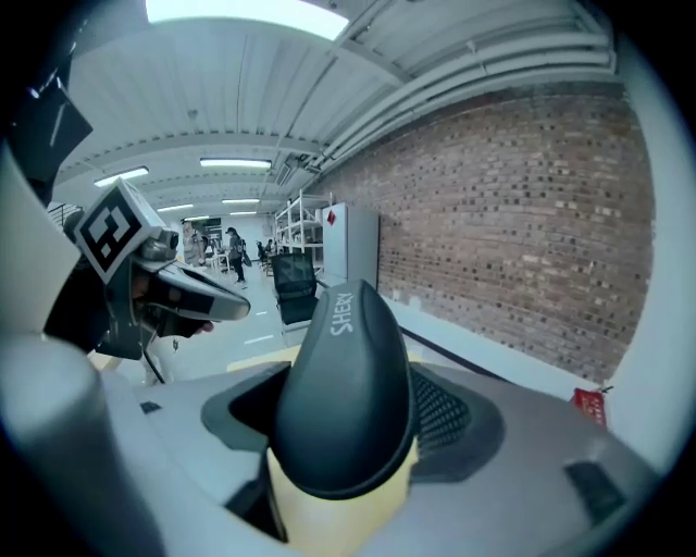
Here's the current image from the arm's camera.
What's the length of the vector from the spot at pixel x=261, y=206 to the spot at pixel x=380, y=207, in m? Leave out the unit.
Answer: 4.022
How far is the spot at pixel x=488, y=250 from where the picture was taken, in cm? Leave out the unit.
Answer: 106.9
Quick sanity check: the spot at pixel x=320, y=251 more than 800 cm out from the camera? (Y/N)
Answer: N
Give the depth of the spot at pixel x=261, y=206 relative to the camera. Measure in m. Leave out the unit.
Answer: 4.311
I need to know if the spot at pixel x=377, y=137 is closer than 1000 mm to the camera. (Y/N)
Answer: N
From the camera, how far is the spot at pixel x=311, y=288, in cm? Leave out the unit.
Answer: 185.5
